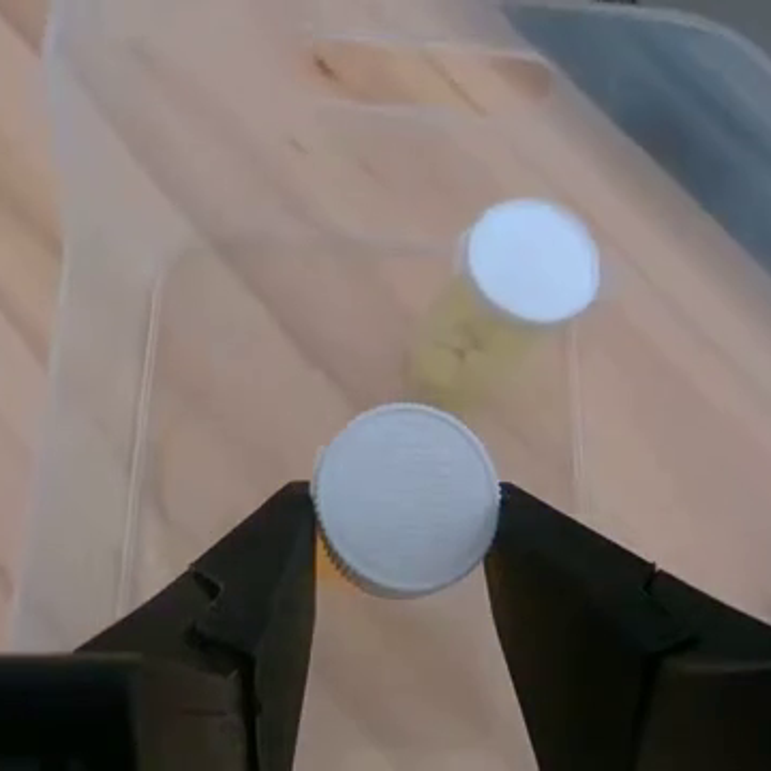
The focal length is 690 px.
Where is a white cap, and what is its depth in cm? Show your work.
Position in the image: (405, 480)
Opposite edges: (377, 408), (438, 590)
Apparent size = sqrt((438 - 377)^2 + (590 - 408)^2) = 192 px
True size: about 2.5 cm
Distance = focal length * true size / apparent size = 690 * 2.5 / 192 = 9.0 cm
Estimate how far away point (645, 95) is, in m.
0.227
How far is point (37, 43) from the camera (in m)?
0.213
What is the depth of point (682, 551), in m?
0.183
